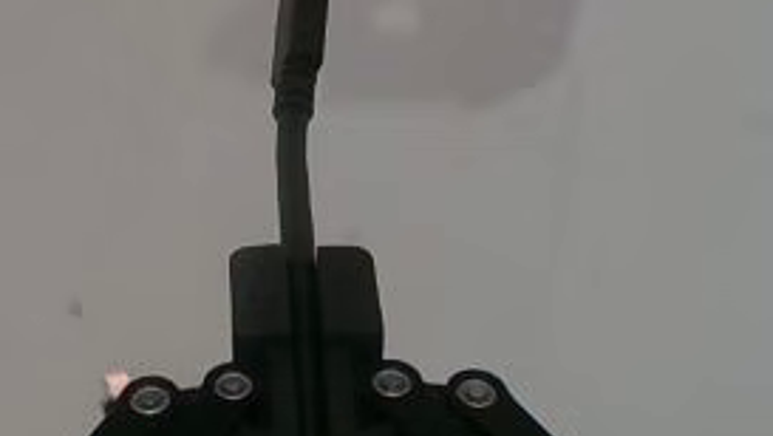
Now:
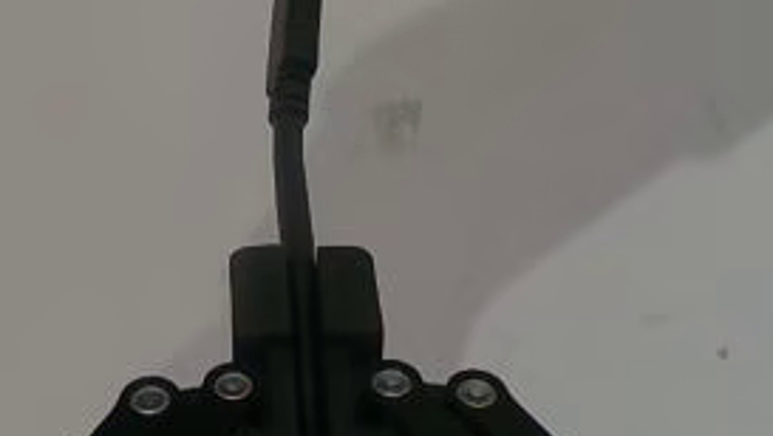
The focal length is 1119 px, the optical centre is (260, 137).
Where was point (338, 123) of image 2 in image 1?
out of view
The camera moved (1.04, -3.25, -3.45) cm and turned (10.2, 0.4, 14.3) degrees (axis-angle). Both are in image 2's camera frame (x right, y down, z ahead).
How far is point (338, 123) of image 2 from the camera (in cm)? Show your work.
Same point in image 1: out of view, so can't triangulate
Depth by eye ≈ 37.8 cm
